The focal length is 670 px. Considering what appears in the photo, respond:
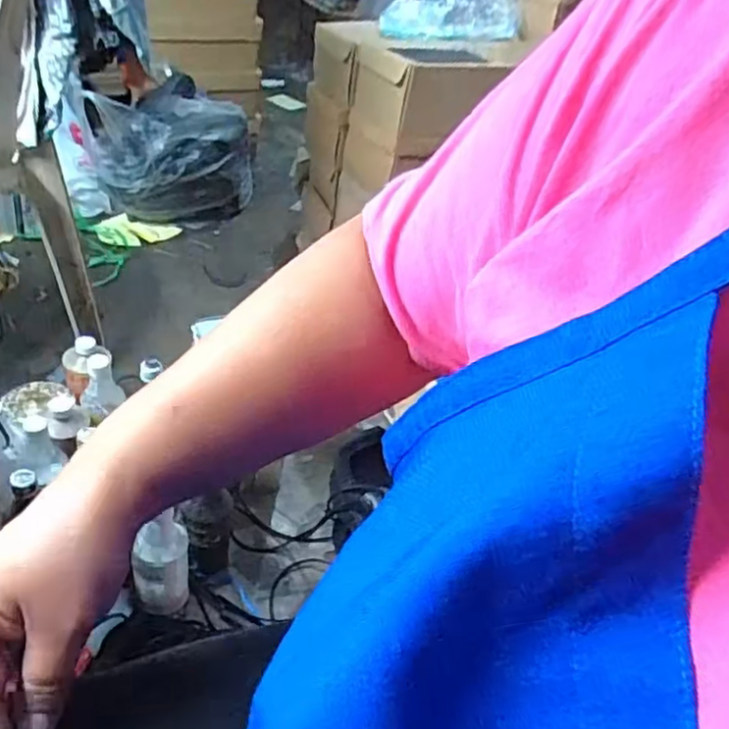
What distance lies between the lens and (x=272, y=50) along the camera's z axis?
2.483m

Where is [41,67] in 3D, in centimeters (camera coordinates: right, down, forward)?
(-43.5, -39.2, 87.4)

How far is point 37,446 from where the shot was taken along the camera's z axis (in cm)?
81.2

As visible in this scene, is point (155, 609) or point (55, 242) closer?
point (155, 609)

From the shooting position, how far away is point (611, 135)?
0.220 meters

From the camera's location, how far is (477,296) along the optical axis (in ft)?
0.788

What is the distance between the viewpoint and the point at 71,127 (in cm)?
157.9

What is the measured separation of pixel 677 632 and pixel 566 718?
1.32 inches

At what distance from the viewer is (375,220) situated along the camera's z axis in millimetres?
344

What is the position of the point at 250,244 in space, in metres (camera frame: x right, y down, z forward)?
(-0.278, -0.268, 1.567)

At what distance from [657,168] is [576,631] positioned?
12.2 cm

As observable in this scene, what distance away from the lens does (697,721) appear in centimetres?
15.7

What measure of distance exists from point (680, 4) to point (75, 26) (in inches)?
33.65

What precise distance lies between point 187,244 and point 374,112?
588 mm

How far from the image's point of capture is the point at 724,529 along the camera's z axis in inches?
6.75

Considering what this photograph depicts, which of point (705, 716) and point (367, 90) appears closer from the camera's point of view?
point (705, 716)

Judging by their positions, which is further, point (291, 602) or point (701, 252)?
point (291, 602)

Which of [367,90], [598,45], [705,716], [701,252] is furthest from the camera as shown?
[367,90]

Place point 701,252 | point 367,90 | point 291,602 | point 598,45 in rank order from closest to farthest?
1. point 701,252
2. point 598,45
3. point 291,602
4. point 367,90

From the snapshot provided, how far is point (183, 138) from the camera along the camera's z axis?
1551 mm

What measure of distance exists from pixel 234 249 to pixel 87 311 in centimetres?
53.5

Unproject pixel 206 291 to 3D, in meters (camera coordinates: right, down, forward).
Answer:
(-0.354, -0.151, 1.444)
